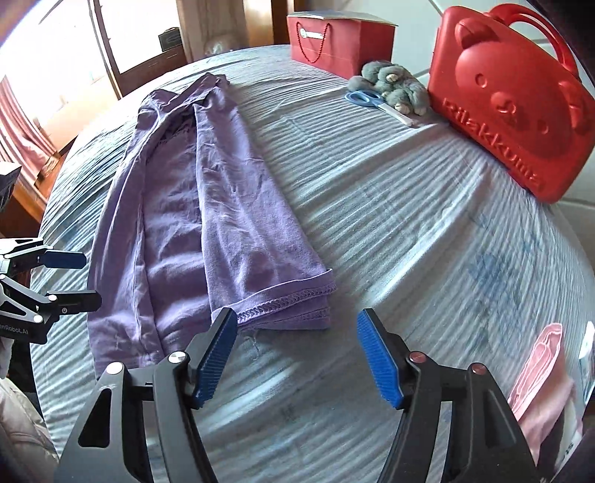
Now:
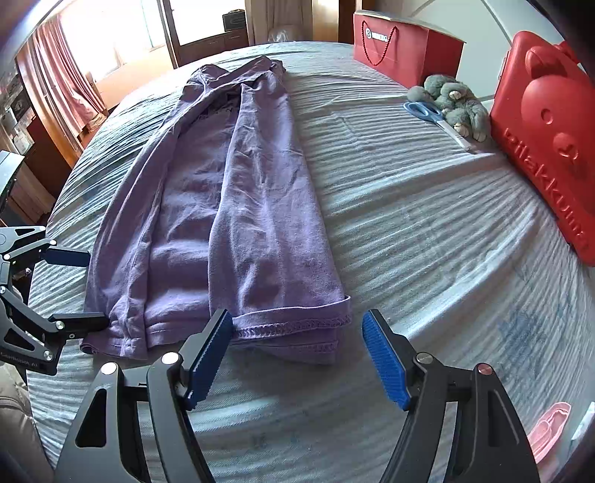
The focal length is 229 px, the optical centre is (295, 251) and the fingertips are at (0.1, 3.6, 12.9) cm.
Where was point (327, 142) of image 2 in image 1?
[282, 145]
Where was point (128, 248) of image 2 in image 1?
[123, 275]
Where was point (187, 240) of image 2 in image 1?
[179, 255]
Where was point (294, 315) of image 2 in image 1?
[290, 289]
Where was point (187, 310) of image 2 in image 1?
[196, 314]
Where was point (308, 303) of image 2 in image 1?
[299, 279]
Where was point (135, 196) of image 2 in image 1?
[118, 227]
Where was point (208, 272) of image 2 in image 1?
[206, 274]
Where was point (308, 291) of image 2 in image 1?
[296, 270]
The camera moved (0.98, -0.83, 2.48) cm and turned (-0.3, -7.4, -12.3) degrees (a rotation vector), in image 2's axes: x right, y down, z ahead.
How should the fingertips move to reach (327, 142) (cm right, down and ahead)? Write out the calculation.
Match in image 1: (282, 145)
Lens distortion: small
With the camera's turn undone = (282, 145) rotated by (0.3, 7.4, 12.3) degrees = (335, 146)
Disparity in x = 335 − 327 = 8 px, too small to triangulate
Depth ≈ 22.3 cm
Right of the camera ≈ 3.4 cm
Down from the camera ≈ -11.6 cm
Offset = (right, down, depth) − fingertips = (3.4, -11.6, 22.3) − (0.1, 3.6, 12.9) = (3.3, -15.2, 9.4) cm
Between the fingers? no
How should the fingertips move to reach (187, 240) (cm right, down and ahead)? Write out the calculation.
Match in image 1: (179, 255)
Lens distortion: too large to triangulate
Depth ≈ 16.1 cm
Right of the camera ≈ -8.2 cm
Down from the camera ≈ -0.9 cm
Offset = (right, down, depth) − fingertips = (-8.2, -0.9, 16.1) − (0.1, 3.6, 12.9) = (-8.3, -4.5, 3.2) cm
Between the fingers? no
